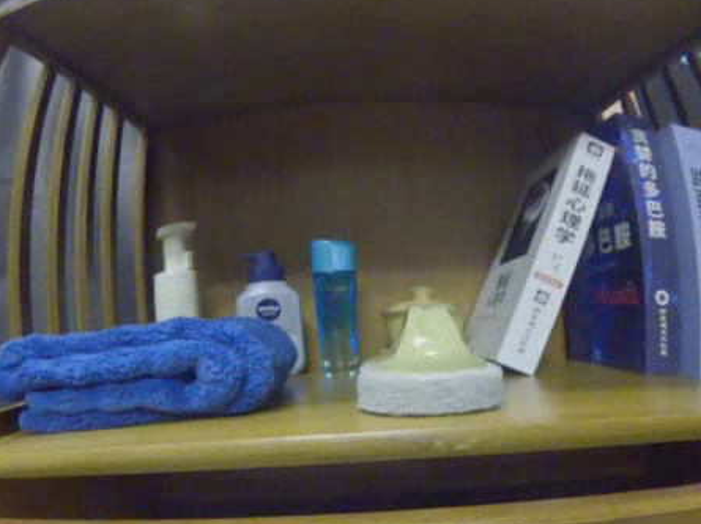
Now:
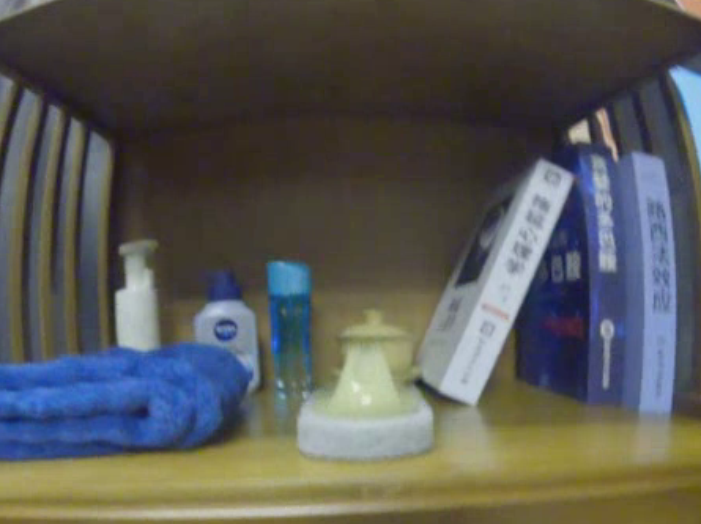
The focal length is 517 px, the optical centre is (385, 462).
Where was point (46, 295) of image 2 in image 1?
[83, 275]
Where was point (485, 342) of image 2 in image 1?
[541, 310]
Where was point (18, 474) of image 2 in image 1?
[53, 443]
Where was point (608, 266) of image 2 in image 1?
[658, 234]
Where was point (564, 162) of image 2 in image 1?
[604, 136]
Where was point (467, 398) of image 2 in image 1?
[524, 368]
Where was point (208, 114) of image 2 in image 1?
[241, 100]
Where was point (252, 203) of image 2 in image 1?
[291, 187]
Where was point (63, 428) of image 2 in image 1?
[103, 395]
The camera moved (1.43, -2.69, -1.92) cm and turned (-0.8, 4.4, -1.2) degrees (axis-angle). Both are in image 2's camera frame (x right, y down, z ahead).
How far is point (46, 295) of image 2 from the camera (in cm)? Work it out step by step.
Same point in image 1: (83, 275)
Lens distortion: too large to triangulate
Depth ≈ 35.9 cm
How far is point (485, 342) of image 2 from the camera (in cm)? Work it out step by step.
Same point in image 1: (541, 310)
Lens distortion: too large to triangulate
Depth ≈ 40.0 cm
